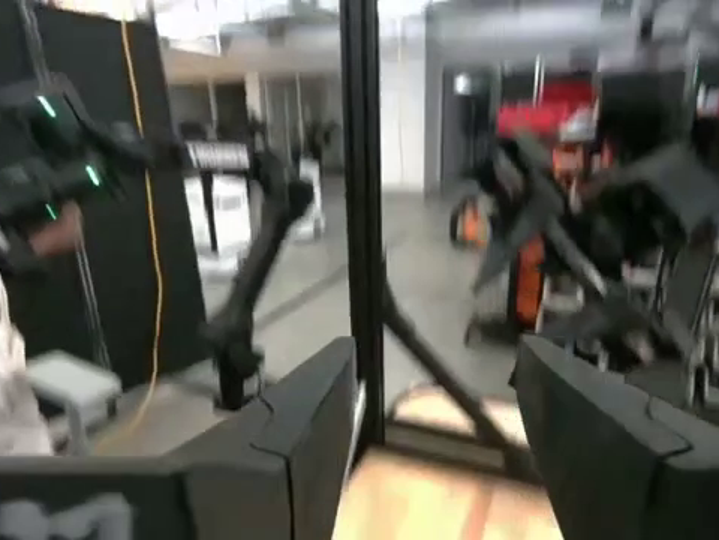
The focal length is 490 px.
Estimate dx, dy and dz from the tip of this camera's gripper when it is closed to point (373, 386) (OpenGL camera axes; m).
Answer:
(0.004, -0.143, -0.566)

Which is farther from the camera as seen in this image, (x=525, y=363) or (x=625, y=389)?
(x=525, y=363)

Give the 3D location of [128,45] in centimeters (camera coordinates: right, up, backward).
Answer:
(-98.4, 95.6, -211.1)

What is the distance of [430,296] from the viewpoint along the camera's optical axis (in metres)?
3.562

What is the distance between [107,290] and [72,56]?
97.4 centimetres

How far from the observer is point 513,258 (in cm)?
30.6

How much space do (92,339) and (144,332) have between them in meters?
0.254

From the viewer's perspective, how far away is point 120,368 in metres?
2.353

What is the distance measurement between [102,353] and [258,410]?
2.516 metres

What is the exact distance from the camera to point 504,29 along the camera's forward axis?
4.469m

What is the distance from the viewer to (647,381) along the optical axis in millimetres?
301

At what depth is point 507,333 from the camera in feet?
9.493

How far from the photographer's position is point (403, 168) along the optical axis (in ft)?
17.139

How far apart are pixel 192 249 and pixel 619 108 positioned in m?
2.508

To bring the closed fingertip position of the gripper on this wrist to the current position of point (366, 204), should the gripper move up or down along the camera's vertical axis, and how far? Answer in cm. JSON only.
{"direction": "up", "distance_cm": 9.8}

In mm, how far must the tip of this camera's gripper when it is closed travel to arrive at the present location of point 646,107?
283

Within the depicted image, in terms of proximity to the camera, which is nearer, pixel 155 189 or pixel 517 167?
pixel 517 167

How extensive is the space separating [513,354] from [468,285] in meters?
1.135

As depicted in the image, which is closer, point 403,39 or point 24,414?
point 24,414

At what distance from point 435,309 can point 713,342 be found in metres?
1.704

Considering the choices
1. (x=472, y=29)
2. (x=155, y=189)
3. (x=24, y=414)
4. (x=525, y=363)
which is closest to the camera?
(x=525, y=363)

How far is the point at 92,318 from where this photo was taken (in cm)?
220.9

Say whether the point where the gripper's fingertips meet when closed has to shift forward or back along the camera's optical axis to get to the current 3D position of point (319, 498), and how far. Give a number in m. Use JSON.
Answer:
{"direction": "back", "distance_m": 0.033}

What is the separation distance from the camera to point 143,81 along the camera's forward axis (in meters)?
2.186

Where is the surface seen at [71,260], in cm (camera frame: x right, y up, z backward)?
(-121.4, 4.0, -210.1)

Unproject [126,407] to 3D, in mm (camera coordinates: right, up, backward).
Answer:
(-1130, -669, -2405)

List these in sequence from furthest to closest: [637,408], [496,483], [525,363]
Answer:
[496,483]
[525,363]
[637,408]
